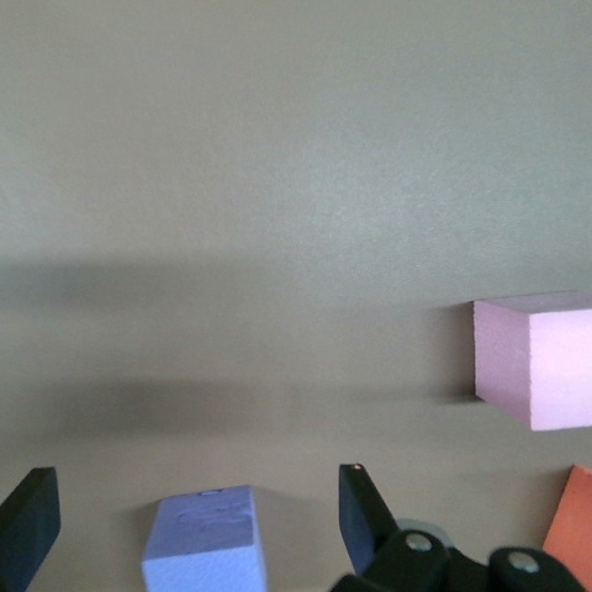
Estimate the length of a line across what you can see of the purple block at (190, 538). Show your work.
Physical size ≈ 6.3 cm
Edges: (148, 538), (259, 538)
Apparent size = 259 - 148 = 111 px
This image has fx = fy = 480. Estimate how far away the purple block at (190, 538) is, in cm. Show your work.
Depth = focal length · physical size / apparent size = 480 · 6.3 / 111 = 27.2 cm
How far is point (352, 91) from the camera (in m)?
0.275
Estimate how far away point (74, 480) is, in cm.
30.5
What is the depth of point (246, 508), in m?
0.280
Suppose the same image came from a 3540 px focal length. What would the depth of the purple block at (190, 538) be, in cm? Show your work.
Depth = focal length · physical size / apparent size = 3540 · 6.3 / 111 = 200.9 cm
